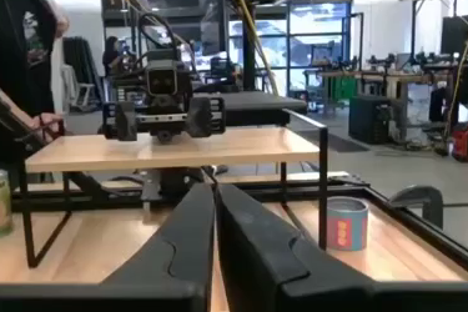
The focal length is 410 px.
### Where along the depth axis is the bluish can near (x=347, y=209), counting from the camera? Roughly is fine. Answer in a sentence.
It's about 23 inches away.

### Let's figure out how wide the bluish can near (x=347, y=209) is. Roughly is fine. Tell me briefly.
Roughly 2 inches.

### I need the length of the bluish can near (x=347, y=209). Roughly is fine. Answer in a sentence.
It measures roughly 3 inches.

